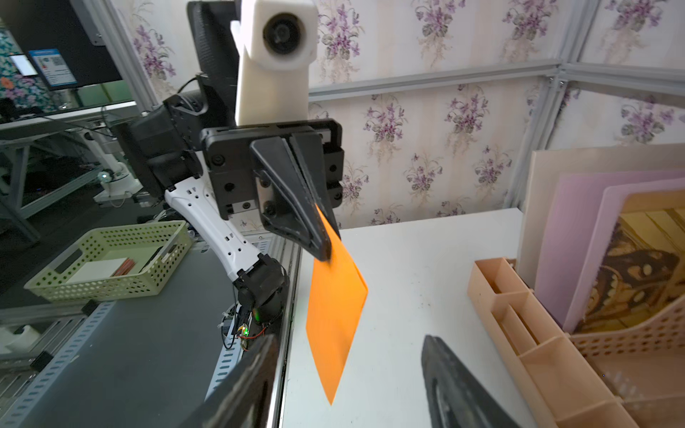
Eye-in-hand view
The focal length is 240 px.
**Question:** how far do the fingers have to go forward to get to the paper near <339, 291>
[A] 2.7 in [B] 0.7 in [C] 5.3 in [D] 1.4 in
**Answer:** D

